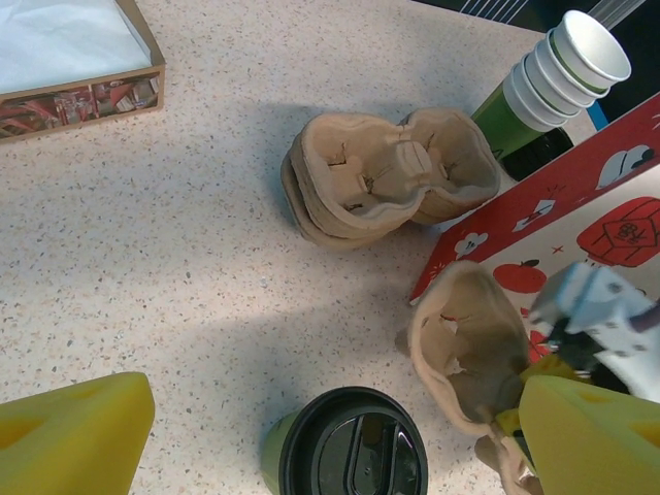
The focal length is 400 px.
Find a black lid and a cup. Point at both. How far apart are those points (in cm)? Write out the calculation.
Black lid: at (354, 442), depth ≈ 21.5 cm
Cup: at (590, 52), depth ≈ 39.4 cm
Gap across the image ≈ 38.7 cm
Depth gap = 39.4 - 21.5 = 17.9 cm
Straight-line distance = √(gap across the image² + depth gap²) = √(38.7² + 17.9²) = 42.6 cm
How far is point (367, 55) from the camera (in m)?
0.526
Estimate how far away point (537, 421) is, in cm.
8.5
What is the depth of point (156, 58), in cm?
33.8
